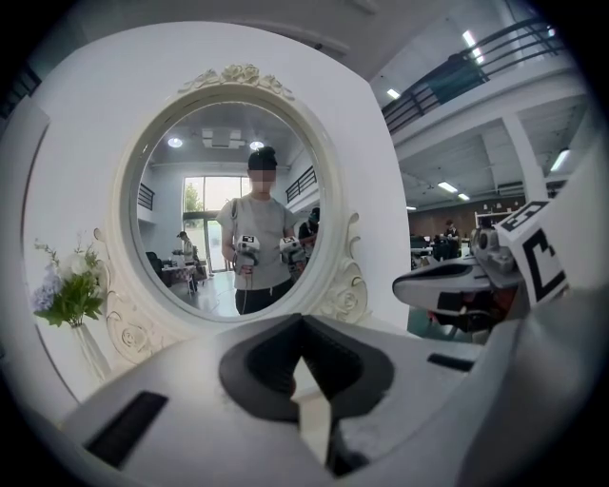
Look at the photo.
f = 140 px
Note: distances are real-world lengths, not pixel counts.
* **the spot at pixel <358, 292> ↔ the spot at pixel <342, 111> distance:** 585 millimetres.
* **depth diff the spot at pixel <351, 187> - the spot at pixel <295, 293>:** 60 millimetres.
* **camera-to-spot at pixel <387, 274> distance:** 451 millimetres.
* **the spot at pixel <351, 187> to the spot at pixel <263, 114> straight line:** 318 millimetres.
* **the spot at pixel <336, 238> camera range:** 331 millimetres.
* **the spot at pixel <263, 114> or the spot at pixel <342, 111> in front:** The spot at pixel <263, 114>.
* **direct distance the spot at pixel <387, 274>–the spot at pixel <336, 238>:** 275 millimetres.
